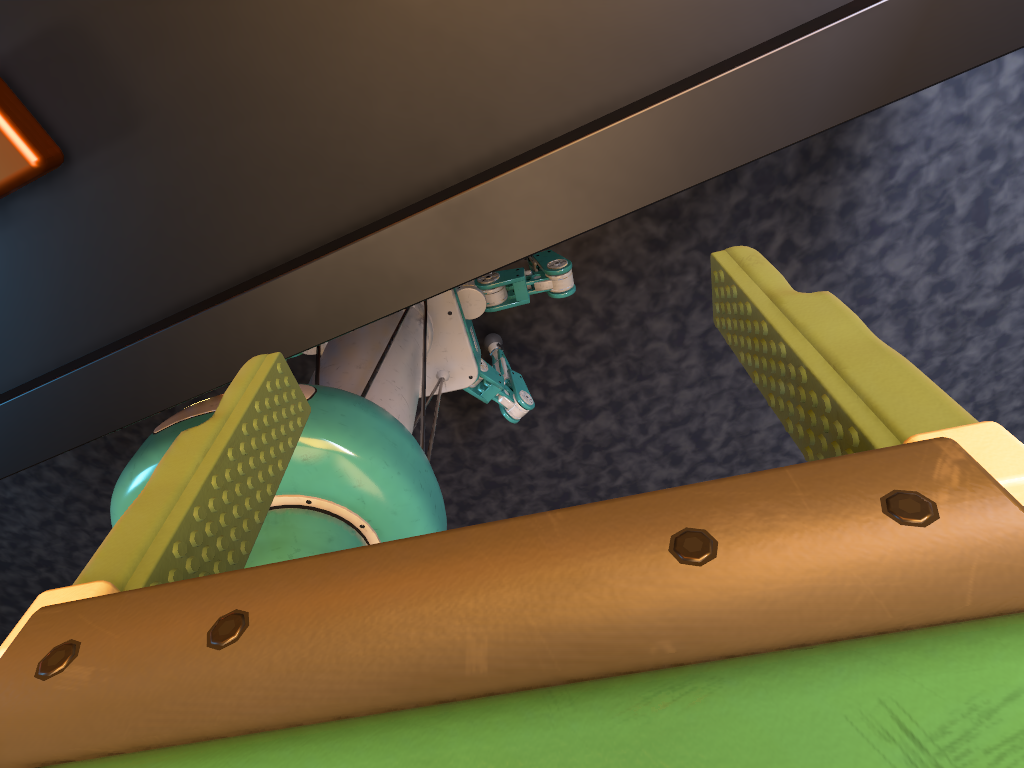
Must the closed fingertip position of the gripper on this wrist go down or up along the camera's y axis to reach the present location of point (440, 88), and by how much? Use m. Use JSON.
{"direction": "up", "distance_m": 0.178}

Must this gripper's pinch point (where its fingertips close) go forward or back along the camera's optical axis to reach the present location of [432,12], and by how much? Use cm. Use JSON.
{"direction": "forward", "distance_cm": 20.1}

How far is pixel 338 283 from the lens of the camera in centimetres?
41.6

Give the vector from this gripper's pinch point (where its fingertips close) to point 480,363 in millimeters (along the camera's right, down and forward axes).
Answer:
(-62, -30, 1064)

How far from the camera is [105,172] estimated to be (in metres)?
0.40

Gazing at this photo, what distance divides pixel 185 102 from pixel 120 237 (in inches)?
4.54

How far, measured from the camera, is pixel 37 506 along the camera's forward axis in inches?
68.16

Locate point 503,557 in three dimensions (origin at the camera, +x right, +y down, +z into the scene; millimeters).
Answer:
(-1, 19, 63)

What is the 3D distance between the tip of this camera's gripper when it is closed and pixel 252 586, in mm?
95

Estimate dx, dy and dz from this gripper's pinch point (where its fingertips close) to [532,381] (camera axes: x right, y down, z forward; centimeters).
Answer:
(5.8, 0.6, 138.5)

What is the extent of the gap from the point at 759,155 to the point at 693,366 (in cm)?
119.7

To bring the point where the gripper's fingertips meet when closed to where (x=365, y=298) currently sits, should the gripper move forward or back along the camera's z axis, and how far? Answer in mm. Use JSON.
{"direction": "forward", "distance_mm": 271}

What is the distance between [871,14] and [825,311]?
336mm

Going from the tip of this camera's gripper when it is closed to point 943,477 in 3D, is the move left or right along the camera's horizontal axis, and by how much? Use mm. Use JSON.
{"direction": "right", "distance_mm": 47}

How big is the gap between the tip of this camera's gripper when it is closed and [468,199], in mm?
260

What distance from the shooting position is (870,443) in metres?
0.08

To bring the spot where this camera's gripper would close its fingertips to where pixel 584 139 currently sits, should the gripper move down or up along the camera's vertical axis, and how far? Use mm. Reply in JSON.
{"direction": "up", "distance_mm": 142}

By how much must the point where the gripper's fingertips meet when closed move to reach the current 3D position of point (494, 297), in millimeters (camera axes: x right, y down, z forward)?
(-30, -154, 970)

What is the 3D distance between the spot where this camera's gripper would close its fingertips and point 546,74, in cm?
29.0

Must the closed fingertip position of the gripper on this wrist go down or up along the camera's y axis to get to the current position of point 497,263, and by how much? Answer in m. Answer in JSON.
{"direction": "up", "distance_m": 0.073}
